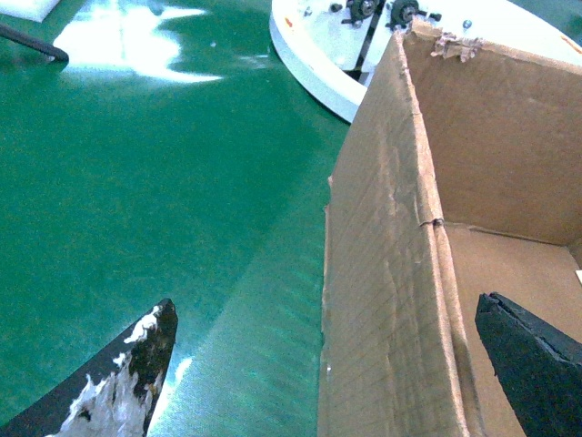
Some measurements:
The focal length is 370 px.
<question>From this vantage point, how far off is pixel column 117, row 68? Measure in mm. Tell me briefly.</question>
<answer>About 470 millimetres from the camera.</answer>
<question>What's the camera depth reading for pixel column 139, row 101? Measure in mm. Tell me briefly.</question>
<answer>Looks like 443 millimetres.</answer>
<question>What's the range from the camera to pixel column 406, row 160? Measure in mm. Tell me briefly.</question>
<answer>Depth: 185 millimetres.</answer>
